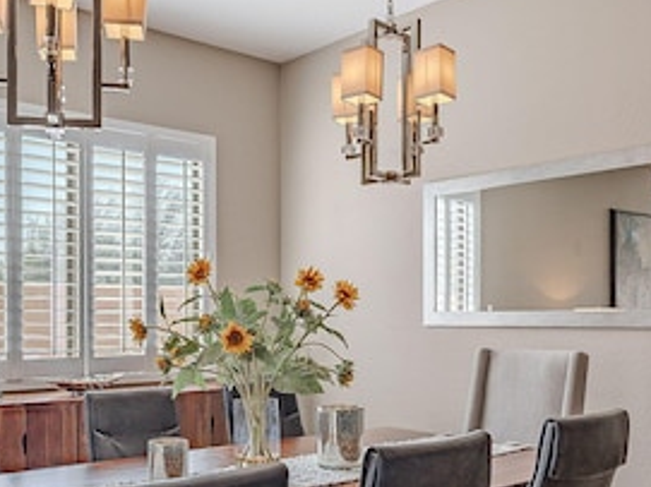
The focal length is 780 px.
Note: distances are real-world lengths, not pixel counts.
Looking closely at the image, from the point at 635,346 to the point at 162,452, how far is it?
2390 mm

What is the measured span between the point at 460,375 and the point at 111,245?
6.68 ft

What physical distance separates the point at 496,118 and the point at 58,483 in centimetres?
294

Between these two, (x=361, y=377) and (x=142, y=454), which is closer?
(x=142, y=454)

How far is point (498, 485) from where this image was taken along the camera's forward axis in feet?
7.55

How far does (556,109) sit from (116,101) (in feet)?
7.62

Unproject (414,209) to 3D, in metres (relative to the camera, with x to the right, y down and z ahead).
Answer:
(0.48, -0.17, 4.55)

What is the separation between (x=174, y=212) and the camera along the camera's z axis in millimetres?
4703

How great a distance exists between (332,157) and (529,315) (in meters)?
1.70

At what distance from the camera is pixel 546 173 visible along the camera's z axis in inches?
156

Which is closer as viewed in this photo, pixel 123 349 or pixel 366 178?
pixel 366 178

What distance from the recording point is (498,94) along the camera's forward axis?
13.8 ft

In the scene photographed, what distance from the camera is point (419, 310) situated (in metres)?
4.46

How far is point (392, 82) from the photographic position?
4623 mm

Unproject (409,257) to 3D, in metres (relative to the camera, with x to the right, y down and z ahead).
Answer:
(0.46, 0.10, 4.54)

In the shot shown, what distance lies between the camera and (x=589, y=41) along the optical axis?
3888mm

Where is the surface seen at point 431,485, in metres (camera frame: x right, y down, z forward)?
(0.23, 0.54, 1.74)

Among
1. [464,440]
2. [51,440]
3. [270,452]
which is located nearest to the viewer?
[464,440]

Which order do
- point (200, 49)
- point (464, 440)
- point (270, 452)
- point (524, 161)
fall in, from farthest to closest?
point (200, 49), point (524, 161), point (270, 452), point (464, 440)

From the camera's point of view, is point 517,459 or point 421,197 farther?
point 421,197

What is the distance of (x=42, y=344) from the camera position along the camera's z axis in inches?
156

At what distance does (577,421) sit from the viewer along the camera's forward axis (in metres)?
2.12

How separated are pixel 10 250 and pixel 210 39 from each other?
1849mm
